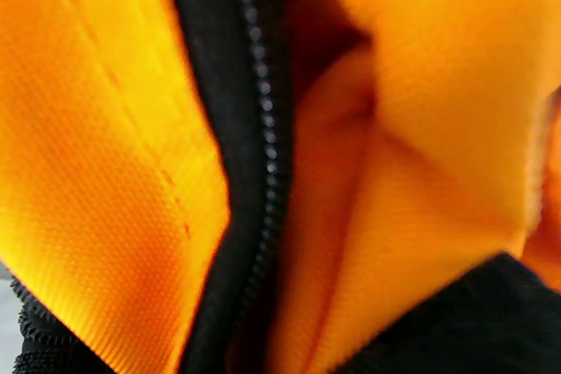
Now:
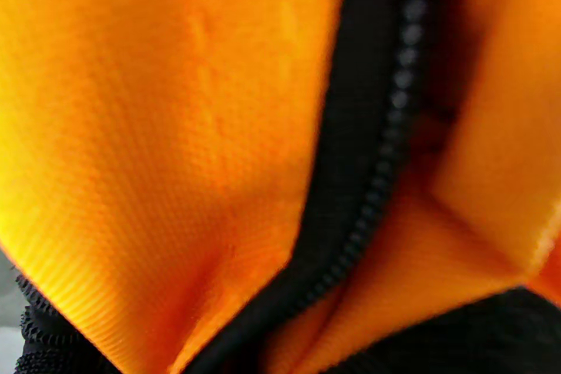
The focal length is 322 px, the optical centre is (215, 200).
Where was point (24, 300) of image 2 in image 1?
out of view
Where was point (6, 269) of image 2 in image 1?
out of view
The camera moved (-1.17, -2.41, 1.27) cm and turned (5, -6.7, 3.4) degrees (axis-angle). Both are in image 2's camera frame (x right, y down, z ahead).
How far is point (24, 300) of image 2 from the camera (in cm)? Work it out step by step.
Same point in image 1: out of view, so can't triangulate
Depth: about 49.5 cm
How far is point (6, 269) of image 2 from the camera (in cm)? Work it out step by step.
Same point in image 1: out of view, so can't triangulate
Depth: about 48.9 cm
